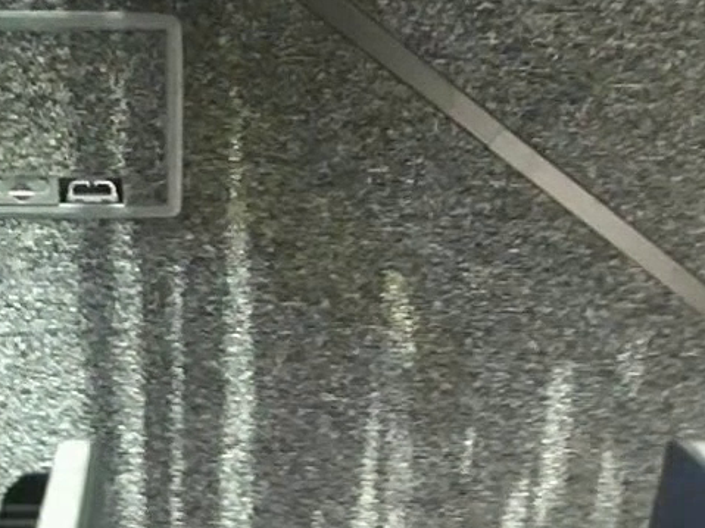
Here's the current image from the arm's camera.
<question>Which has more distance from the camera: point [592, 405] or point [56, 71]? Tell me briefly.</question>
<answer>Seen from the camera, of point [56, 71] and point [592, 405] the further one is point [592, 405].</answer>
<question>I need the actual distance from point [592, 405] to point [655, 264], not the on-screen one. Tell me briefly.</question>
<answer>Measured in 3D, the distance from point [592, 405] to point [655, 264] is 29.3 cm.</answer>
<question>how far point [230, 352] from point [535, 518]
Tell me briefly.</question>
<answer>Point [230, 352] and point [535, 518] are 45.3 cm apart.</answer>
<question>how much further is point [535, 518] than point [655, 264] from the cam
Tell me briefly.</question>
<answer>Behind point [655, 264], at a greater camera distance, sits point [535, 518], by 29.5 cm.</answer>
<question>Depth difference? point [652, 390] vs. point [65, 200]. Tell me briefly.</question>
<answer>Point [652, 390] is farther from the camera than point [65, 200] by 19.1 cm.</answer>
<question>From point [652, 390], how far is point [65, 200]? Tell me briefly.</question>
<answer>Measured point to point, point [652, 390] and point [65, 200] are 71.7 cm apart.</answer>
